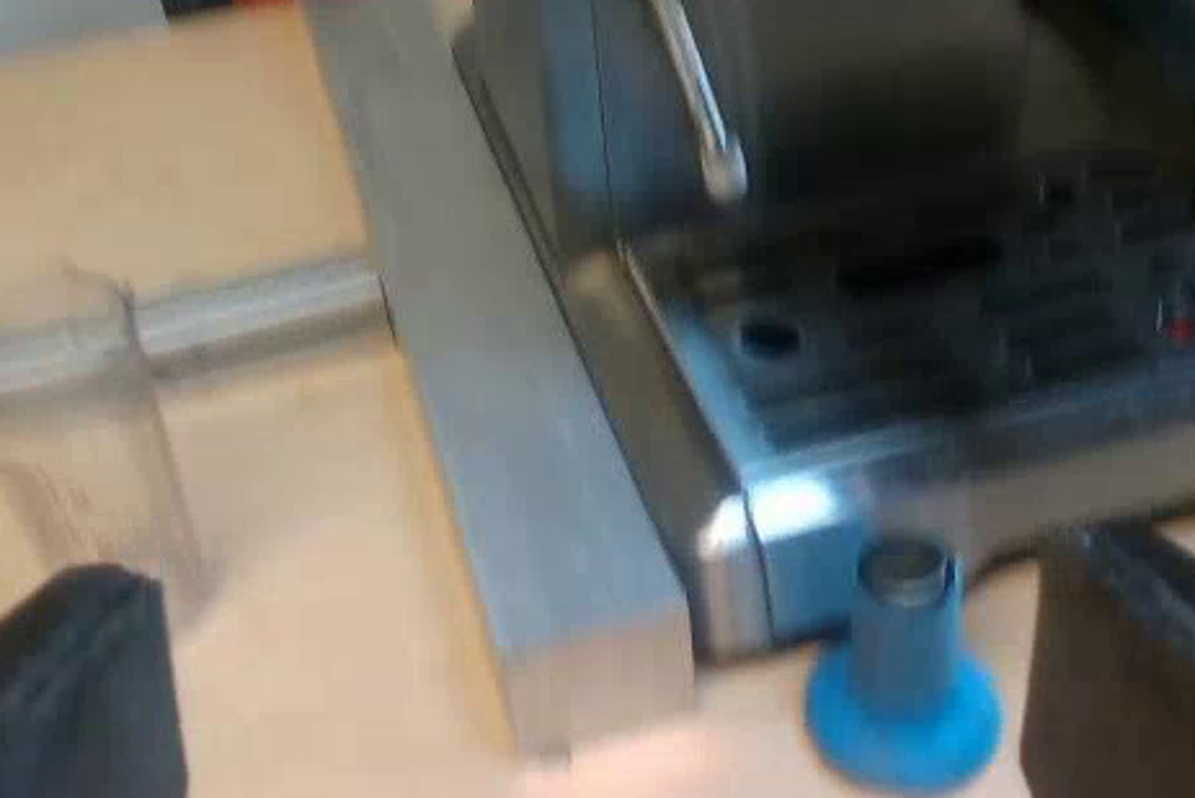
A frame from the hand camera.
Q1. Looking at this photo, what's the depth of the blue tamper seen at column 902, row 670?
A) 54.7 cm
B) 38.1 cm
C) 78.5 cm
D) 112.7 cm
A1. B) 38.1 cm

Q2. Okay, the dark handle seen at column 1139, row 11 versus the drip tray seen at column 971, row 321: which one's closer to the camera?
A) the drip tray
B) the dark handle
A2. B) the dark handle

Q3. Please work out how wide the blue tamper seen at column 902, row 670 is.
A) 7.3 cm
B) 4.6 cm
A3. B) 4.6 cm

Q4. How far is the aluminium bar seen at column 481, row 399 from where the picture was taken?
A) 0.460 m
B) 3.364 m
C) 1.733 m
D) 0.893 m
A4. A) 0.460 m

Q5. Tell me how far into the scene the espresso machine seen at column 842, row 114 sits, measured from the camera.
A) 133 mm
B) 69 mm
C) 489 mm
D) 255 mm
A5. C) 489 mm

